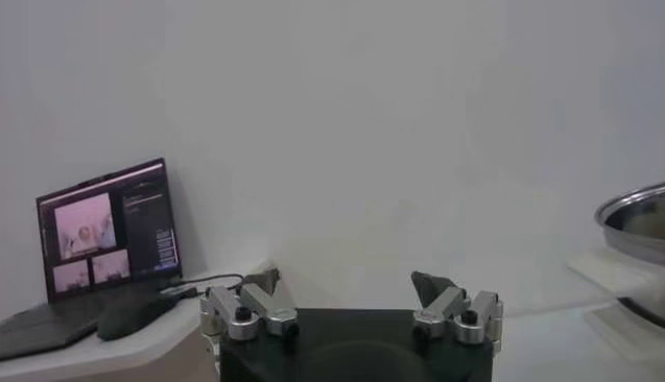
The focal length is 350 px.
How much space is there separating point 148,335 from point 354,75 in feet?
1.757

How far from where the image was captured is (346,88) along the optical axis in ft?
2.176

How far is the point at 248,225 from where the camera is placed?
71.2 centimetres

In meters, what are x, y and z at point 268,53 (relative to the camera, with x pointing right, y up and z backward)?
(-0.128, 0.276, -0.696)

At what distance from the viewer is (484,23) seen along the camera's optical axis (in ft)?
1.992

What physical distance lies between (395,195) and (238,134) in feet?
1.126

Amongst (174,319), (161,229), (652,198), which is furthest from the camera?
(161,229)

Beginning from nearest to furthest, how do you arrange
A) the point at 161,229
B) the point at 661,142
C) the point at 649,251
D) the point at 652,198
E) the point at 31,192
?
1. the point at 649,251
2. the point at 652,198
3. the point at 661,142
4. the point at 161,229
5. the point at 31,192

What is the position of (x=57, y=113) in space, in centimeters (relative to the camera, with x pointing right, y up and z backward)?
(-65.6, 18.5, -81.8)

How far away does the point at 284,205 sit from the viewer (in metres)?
0.694

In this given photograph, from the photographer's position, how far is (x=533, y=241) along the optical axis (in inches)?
23.37

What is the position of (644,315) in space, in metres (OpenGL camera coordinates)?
(0.258, -0.103, -0.281)

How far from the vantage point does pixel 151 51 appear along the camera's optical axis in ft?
2.485

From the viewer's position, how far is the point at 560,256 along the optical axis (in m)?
0.585

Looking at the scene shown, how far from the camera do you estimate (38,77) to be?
2.721 ft

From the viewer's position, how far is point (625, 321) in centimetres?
29.8

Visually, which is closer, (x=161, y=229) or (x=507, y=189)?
(x=507, y=189)

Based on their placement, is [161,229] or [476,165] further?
[161,229]

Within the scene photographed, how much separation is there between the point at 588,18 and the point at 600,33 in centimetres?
3.3

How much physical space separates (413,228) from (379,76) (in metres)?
0.290

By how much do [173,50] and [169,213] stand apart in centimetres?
35.1

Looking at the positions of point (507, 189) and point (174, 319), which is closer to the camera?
point (174, 319)

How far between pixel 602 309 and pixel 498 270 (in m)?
0.281
